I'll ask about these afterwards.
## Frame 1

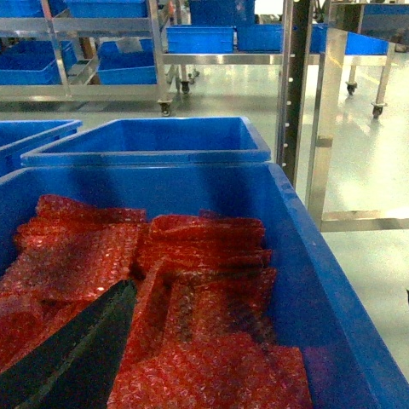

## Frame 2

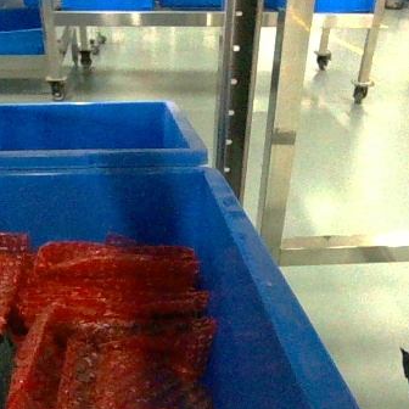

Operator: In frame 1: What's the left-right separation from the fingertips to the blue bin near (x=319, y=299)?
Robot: right by 1.5 inches
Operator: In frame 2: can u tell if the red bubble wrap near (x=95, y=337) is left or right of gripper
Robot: left
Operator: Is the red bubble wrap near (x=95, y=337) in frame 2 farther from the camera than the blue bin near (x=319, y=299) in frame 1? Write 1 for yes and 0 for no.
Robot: 1
